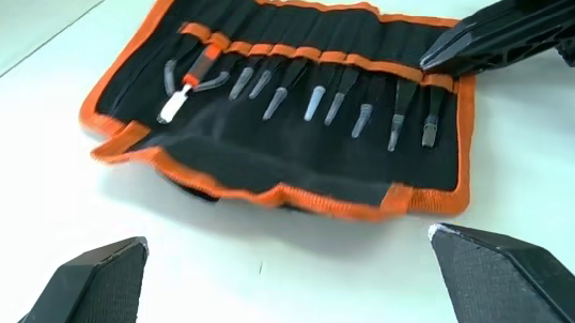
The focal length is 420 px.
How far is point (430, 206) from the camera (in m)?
0.190
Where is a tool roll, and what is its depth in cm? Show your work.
Position in the image: (302, 105)
Opposite edges: (121, 54), (469, 146)
Size in the image = √((469 - 121)² + (146 - 54)²) = 360 px
Actual size ≈ 20.5 cm
Depth = focal length × actual size / size in the image = 420 × 20.5 / 360 = 23.9 cm
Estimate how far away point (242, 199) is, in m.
0.195
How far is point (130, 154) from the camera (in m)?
0.198
